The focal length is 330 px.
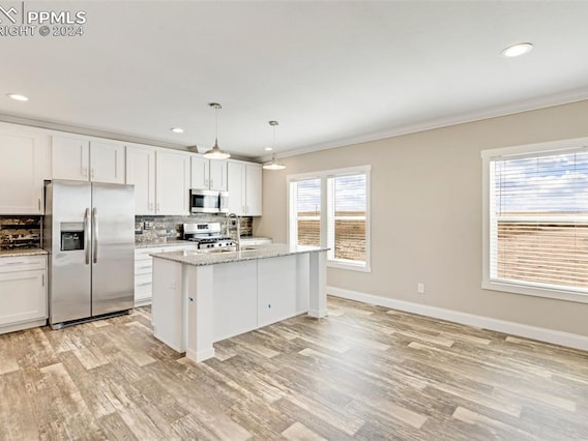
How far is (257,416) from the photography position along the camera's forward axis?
2.19 meters

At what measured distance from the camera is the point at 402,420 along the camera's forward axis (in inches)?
85.4

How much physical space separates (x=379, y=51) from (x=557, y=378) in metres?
2.98

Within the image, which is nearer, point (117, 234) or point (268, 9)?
point (268, 9)

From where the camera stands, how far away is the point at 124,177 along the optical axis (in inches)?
187

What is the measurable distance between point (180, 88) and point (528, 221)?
3.86 meters

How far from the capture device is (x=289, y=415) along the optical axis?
2203 millimetres

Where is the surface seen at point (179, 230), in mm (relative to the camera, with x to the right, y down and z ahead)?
(-2029, 172, 5782)

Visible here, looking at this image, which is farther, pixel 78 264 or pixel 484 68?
pixel 78 264

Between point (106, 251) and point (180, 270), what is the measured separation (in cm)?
165

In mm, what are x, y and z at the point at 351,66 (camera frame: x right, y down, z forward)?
(475, -1277, 2738)

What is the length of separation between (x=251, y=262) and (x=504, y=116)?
328cm

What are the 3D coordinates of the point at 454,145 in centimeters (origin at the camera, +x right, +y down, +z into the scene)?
(199, -93, 411)

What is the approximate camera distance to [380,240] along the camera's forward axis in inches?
191

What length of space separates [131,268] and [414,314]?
3861 millimetres

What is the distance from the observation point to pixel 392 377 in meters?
2.72

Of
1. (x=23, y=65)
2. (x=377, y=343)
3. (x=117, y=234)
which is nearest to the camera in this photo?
(x=23, y=65)

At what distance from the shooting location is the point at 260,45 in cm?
237

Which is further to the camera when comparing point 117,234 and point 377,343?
point 117,234

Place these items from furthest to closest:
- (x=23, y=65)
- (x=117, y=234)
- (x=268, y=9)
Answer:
(x=117, y=234), (x=23, y=65), (x=268, y=9)

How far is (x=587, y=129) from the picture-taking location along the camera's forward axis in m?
3.27

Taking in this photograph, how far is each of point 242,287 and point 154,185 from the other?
2507mm

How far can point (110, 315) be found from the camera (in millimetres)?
4266
